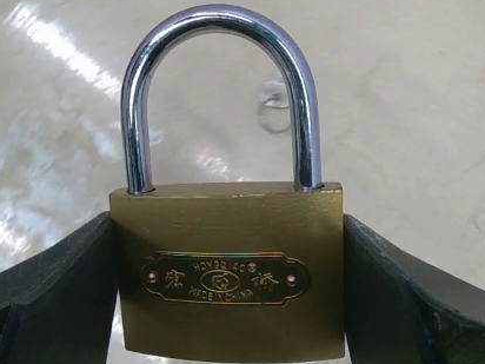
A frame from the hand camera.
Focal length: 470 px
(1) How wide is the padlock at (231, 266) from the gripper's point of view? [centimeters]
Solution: 5.5 centimeters
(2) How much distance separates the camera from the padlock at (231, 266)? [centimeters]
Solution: 12.4 centimeters
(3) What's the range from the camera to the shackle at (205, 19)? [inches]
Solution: 4.8 inches
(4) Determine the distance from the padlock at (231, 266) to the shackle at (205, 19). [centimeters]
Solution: 6.6 centimeters
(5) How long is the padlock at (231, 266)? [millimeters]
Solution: 96 millimeters
